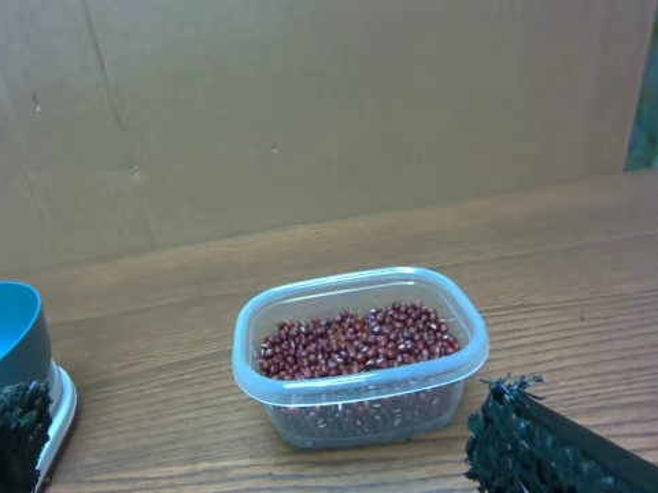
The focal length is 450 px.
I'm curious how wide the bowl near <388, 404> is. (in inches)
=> 6.0 inches
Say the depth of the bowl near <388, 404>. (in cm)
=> 26.4 centimetres
